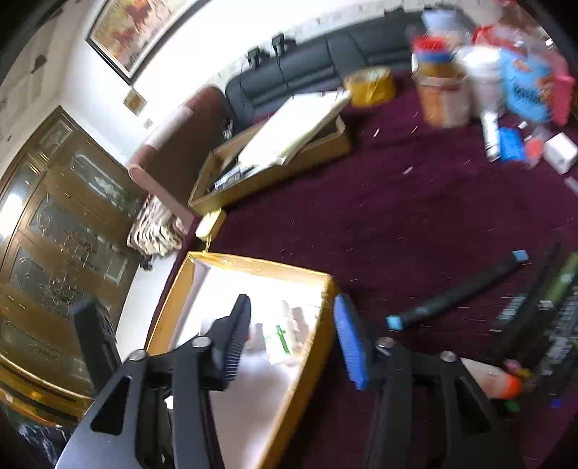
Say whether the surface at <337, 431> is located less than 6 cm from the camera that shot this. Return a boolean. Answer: false
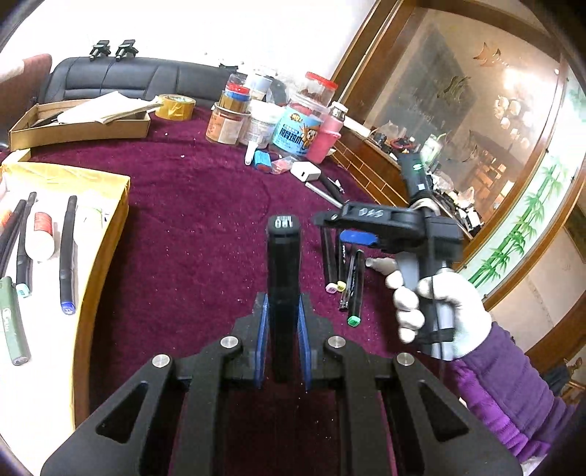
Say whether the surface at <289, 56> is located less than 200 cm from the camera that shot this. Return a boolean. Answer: true
